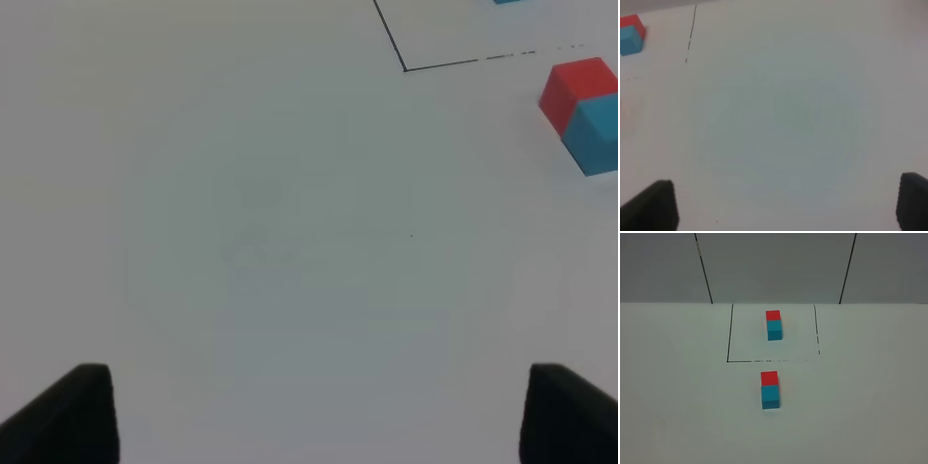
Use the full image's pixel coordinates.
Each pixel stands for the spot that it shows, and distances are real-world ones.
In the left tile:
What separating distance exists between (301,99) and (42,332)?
26.8 cm

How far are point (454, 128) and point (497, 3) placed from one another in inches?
7.38

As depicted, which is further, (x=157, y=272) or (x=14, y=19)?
(x=14, y=19)

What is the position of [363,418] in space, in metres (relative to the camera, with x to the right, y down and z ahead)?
(0.029, 0.100, 0.341)

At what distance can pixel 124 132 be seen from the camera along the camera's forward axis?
50.2 cm

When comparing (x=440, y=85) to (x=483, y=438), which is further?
(x=440, y=85)

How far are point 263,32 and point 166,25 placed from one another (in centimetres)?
9.5

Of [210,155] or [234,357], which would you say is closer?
[234,357]

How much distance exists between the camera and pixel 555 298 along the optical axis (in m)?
0.386

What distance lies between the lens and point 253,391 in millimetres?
354

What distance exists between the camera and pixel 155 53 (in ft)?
1.873

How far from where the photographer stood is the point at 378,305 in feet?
1.272

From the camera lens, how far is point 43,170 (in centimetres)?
47.7

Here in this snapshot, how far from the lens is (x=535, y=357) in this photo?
36.1 cm

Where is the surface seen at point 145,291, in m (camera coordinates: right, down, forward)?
(-0.104, 0.038, 0.401)

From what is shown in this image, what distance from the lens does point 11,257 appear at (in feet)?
1.393

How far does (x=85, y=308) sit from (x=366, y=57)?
1.045 ft
